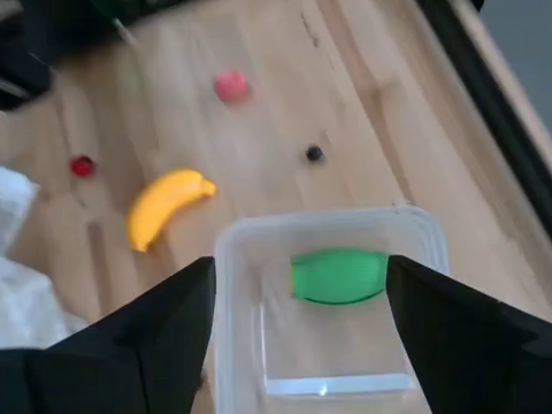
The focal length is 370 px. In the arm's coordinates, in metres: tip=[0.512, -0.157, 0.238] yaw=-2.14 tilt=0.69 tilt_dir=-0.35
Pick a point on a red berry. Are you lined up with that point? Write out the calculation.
Red berry: at (83, 165)
Where the gripper would land, going straight down: (328, 306)
Gap right in the picture ≈ -0.246 m
Gap up in the picture ≈ 0.144 m
Picture right, in the arm's axes = (cos(yaw), sin(yaw)) = (cos(-2.14), sin(-2.14)) = (-0.539, -0.842)
Picture up, in the arm's axes = (-sin(yaw), cos(yaw)) = (0.842, -0.539)
Move = gap right × picture right + gap up × picture up = -0.246 × (-0.539, -0.842) + 0.144 × (0.842, -0.539) = (0.254, 0.130) m
Goal = tip + move = (0.512, -0.157) + (0.254, 0.130) = (0.766, -0.027) m
Length of the move = √(0.254² + 0.130²) = 0.285 m
Lined up (within 0.02 m)? 0.285 ≥ 0.02, so no
